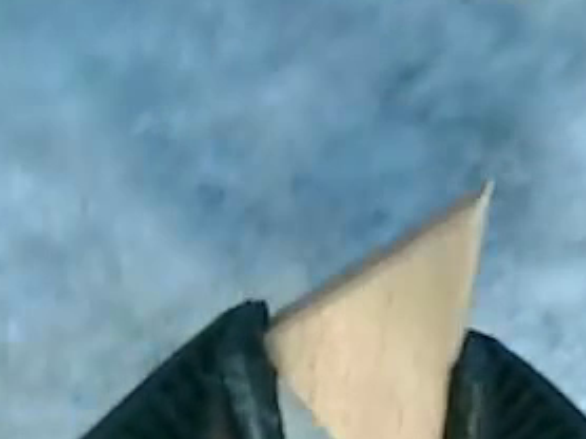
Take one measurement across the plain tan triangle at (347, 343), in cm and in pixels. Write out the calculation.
Physical size ~ 2.3 cm
Edge pixels: (271, 330), (452, 361)
Size in pixels = sqrt((452 - 271)**2 + (361 - 330)**2) = 184 px
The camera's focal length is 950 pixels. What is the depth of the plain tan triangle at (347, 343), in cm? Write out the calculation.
Depth = focal length * physical size / size in pixels = 950 * 2.3 / 184 = 11.9 cm
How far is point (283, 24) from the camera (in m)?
0.113
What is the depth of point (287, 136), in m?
0.119
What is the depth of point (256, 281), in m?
0.128
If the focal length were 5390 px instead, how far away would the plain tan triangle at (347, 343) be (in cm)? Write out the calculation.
Depth = focal length * physical size / size in pixels = 5390 * 2.3 / 184 = 67.4 cm
